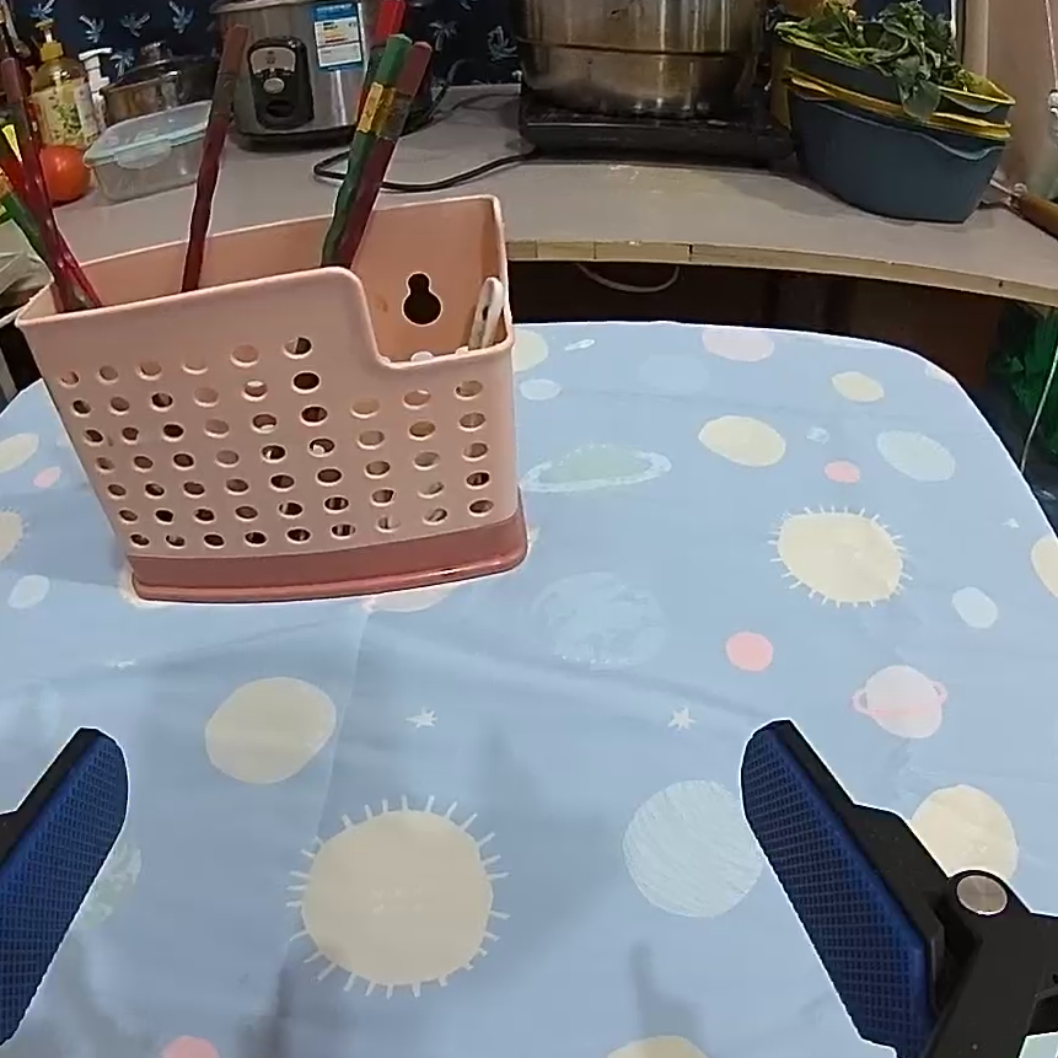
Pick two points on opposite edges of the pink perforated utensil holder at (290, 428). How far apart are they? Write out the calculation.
Real size ≈ 15.8 cm
Edges: (254, 227), (306, 596)
Size in the image = √((306 − 254)² + (596 − 227)²) = 373 px
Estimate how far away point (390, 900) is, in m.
0.224
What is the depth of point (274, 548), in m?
0.316
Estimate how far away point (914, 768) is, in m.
0.228
